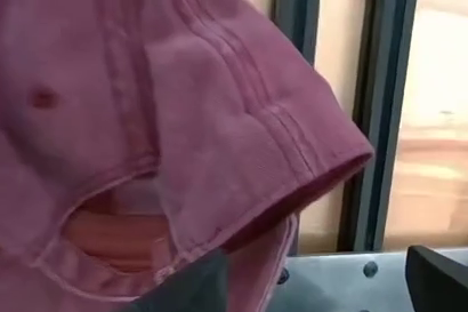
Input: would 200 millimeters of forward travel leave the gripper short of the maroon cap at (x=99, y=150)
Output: No
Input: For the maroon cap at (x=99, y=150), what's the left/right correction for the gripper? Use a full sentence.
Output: Seen from the wrist camera, the maroon cap at (x=99, y=150) is offset from the fingertips by 3.8 inches to the left.
